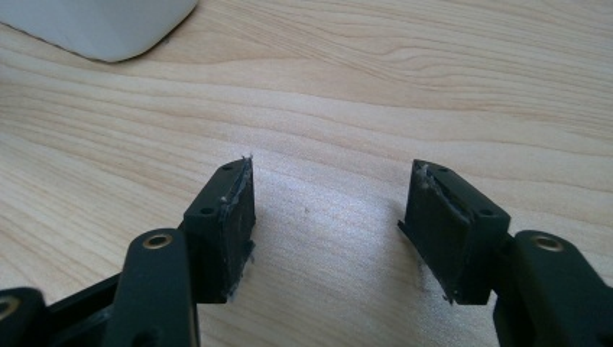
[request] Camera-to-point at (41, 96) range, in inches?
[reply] 5.3
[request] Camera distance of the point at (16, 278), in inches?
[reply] 3.9
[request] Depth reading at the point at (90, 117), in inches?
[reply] 5.1
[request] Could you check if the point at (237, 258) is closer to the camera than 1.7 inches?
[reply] No.
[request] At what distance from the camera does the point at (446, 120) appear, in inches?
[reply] 5.1
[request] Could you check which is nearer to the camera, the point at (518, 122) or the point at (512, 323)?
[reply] point at (512, 323)
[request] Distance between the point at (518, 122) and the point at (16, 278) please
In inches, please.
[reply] 7.5
